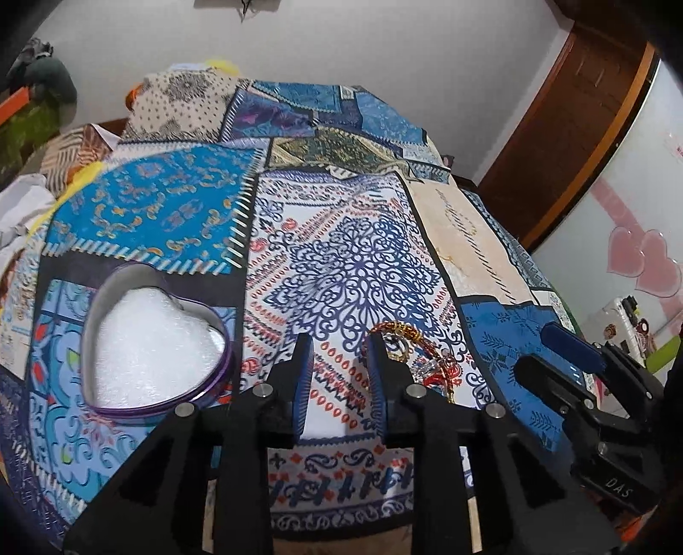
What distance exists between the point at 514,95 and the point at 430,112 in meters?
0.797

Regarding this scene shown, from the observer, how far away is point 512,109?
1.435m

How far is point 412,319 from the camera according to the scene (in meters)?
0.165

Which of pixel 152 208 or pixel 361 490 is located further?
pixel 152 208

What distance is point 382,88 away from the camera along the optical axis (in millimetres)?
1229

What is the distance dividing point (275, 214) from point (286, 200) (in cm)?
2.5

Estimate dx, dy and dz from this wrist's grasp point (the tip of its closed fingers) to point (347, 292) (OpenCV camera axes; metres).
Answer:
(0.003, -0.024, 0.033)

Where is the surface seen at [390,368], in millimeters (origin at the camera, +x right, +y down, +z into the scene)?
(18, 35, 94)

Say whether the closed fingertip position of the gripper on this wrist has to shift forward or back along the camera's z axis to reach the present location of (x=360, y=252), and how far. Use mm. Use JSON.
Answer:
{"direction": "forward", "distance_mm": 59}

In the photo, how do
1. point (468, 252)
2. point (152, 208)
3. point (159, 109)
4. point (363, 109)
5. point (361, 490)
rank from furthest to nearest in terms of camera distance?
point (363, 109) → point (159, 109) → point (468, 252) → point (152, 208) → point (361, 490)

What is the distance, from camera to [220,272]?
7.47 inches

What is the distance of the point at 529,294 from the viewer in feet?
0.841

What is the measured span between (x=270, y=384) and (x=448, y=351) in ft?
0.403

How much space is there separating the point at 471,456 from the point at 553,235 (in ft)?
4.322

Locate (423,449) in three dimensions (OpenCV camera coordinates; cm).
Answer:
(2.1, 4.5, 5.4)

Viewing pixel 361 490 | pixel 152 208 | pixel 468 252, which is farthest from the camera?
pixel 468 252

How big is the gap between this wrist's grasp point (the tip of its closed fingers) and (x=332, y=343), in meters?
0.012

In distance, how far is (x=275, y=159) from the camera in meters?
0.342

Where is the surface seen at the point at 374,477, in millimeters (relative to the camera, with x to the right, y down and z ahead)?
(15, 92, 93)

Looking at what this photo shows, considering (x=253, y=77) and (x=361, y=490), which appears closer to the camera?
(x=361, y=490)

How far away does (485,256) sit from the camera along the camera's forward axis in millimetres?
287

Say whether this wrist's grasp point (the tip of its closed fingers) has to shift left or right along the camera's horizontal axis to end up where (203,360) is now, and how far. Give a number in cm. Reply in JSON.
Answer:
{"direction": "left", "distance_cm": 7.7}

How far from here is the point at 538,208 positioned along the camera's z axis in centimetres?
136.3

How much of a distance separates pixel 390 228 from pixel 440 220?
0.389 feet

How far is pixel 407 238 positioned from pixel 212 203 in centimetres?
18.0

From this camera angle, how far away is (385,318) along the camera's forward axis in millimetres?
161
